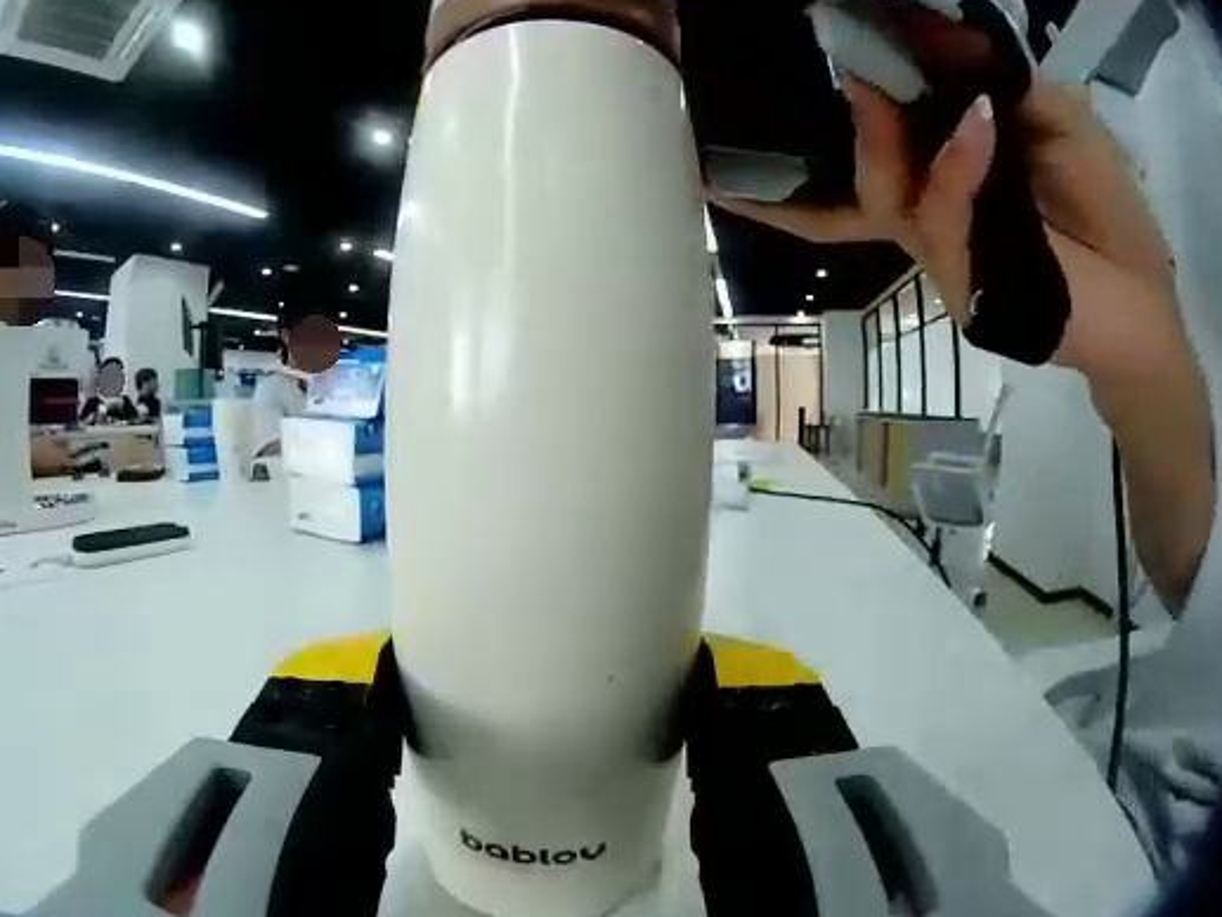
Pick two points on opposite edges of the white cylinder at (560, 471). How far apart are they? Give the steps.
True size ~ 5.4 cm
Endpoints: (388, 471), (710, 471)
Apparent size = 710 - 388 = 322 px
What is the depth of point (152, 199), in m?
3.299
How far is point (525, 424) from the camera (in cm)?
7.0
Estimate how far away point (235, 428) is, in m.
0.708
